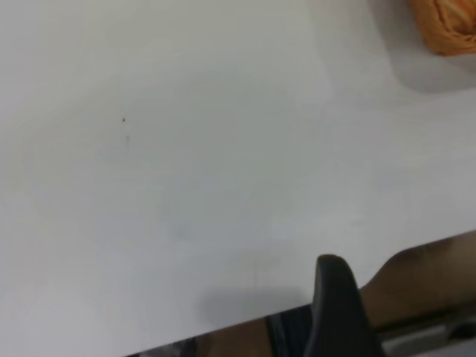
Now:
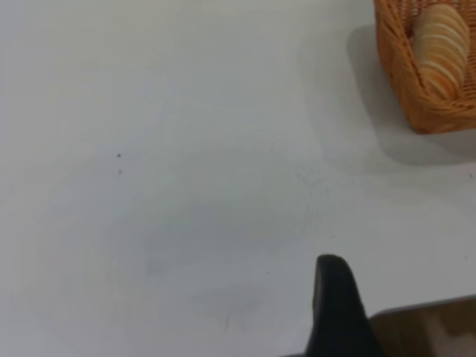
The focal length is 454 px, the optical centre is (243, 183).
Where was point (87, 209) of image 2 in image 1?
[102, 181]
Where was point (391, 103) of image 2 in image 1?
[406, 19]
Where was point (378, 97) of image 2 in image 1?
[391, 13]
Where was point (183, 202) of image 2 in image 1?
[195, 163]
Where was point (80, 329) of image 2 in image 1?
[121, 297]
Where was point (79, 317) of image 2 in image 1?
[118, 287]
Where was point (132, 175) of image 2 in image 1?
[139, 140]
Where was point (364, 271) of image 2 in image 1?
[381, 214]
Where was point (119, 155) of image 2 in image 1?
[122, 121]
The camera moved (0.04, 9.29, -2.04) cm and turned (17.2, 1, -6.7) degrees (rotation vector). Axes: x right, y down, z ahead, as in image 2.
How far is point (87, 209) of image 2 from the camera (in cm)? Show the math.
In image 1: (102, 181)
Lens distortion: small
Corrected for the turn = (102, 181) rotated by (-17.2, -1, 6.7) degrees = (80, 303)
Disparity in y = 303 - 209 = 94 px
Pixels from centre = 303 - 183 = 120 px
Depth = (focal length · move down - pixels from centre · move ahead) / disparity = (454 · 9.29 - 120 · (-2.04)) / 94 = (4217.66 - (-244.8)) / 94 = 4462.46 / 94 = 47.5 cm
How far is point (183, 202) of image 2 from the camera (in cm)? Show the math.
In image 1: (195, 163)
Lens distortion: small
Corrected for the turn = (195, 163) rotated by (-17.2, -1, 6.7) degrees = (180, 295)
Disparity in y = 295 - 202 = 93 px
Pixels from centre = 295 - 183 = 112 px
Depth = (focal length · move down - pixels from centre · move ahead) / disparity = (454 · 9.29 - 112 · (-2.04)) / 93 = (4217.66 - (-228.48)) / 93 = 4446.14 / 93 = 47.8 cm
